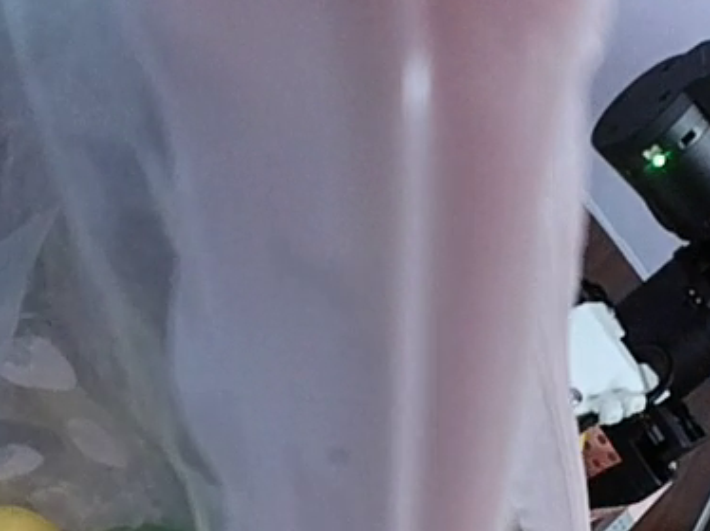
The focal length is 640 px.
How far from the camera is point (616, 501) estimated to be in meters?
0.258

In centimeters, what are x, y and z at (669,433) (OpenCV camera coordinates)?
(13.5, 7.3, 24.5)

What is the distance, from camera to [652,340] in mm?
255

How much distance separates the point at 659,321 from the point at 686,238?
0.041 meters

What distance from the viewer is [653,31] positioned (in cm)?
52.9

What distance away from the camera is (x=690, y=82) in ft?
0.672

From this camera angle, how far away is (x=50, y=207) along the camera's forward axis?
20.8cm

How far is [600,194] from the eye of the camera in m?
0.616

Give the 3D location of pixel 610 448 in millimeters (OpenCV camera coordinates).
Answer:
(111, 81, 256)

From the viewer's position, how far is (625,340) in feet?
0.854

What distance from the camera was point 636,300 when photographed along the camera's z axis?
0.878ft

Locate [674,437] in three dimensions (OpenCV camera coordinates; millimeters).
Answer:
(137, 74, 245)

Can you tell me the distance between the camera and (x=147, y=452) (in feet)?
0.584
